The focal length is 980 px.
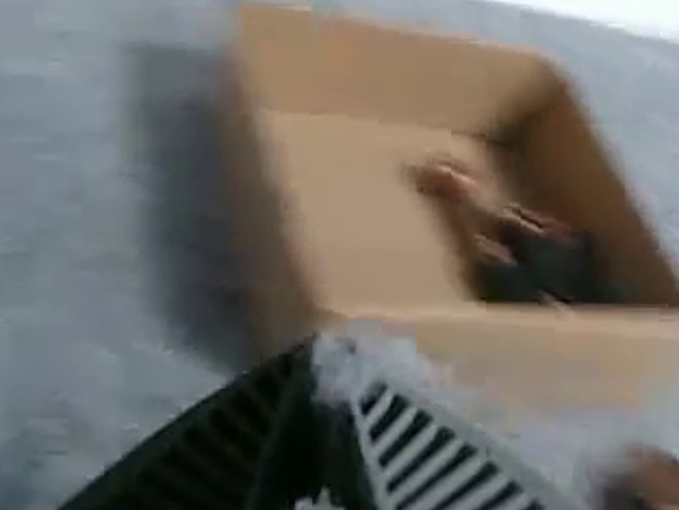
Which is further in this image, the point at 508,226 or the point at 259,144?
the point at 508,226

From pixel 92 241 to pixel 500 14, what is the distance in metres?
0.298

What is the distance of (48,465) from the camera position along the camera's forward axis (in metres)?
0.277

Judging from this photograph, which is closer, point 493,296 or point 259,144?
point 259,144

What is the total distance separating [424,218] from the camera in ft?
1.308

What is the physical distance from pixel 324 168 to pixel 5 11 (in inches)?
5.54

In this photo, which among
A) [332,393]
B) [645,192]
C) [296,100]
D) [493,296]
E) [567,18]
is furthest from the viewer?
[567,18]

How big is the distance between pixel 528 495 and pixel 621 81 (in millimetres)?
472

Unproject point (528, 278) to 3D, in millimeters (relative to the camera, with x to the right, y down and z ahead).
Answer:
(73, 9, 374)

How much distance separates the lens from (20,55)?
38.1 cm

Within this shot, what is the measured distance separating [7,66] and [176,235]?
3.82 inches

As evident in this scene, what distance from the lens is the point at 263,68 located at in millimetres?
404

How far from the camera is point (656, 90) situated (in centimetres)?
54.1

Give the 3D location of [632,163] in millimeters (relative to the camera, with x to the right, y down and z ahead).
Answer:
(146, -45, 481)

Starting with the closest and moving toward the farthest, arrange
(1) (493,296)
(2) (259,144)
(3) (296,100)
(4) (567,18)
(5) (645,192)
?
(2) (259,144)
(1) (493,296)
(3) (296,100)
(5) (645,192)
(4) (567,18)

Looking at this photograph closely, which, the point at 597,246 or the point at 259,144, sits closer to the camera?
the point at 259,144

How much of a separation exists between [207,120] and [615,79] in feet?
0.825

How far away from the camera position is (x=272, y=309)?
0.325 m

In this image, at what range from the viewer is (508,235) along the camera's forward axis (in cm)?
39.6

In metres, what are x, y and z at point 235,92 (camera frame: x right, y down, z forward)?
(-0.039, -0.061, 0.364)

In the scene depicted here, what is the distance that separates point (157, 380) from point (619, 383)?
0.575 feet

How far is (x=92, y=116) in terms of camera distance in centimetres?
37.2

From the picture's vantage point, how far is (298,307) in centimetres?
30.2
